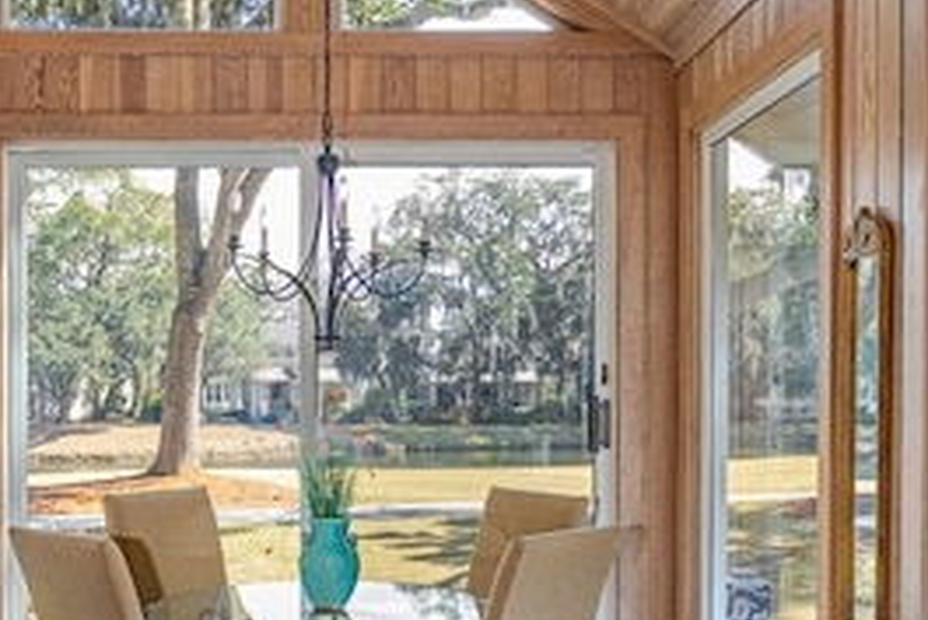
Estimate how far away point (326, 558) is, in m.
3.467
